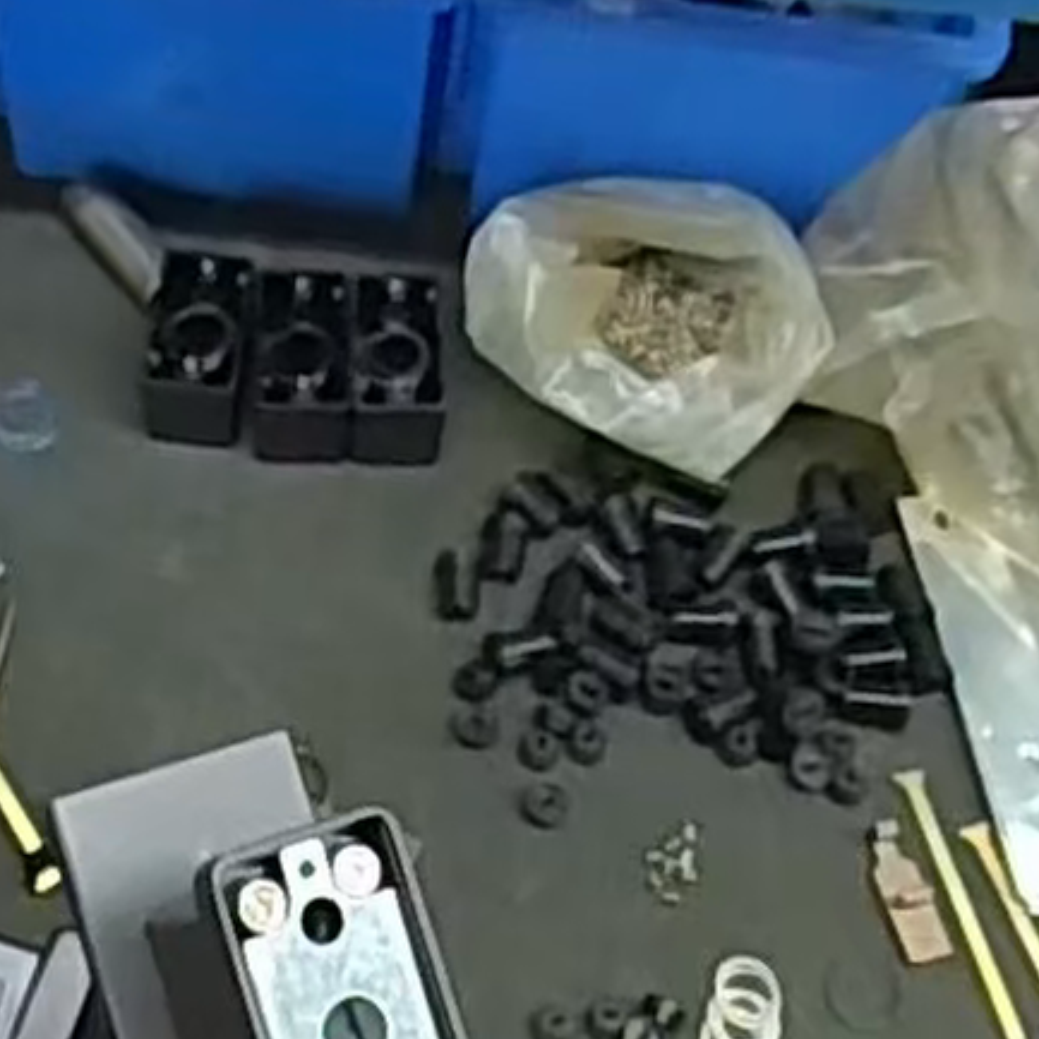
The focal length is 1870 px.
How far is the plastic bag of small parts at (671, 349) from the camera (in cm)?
56.9
